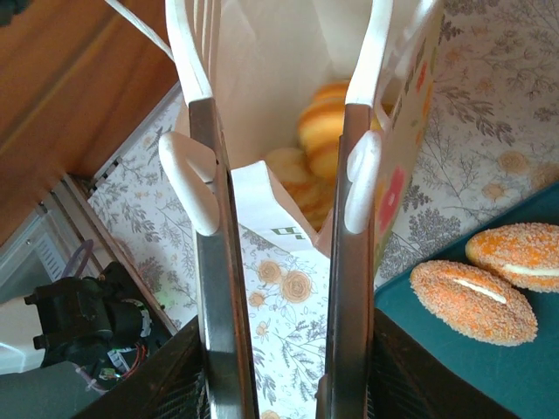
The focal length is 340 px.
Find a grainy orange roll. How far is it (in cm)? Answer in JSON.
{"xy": [474, 301], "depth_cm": 30.2}
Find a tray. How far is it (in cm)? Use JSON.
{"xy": [519, 377], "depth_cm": 31.9}
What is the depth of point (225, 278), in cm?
7.9
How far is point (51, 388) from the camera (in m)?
0.52
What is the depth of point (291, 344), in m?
0.41
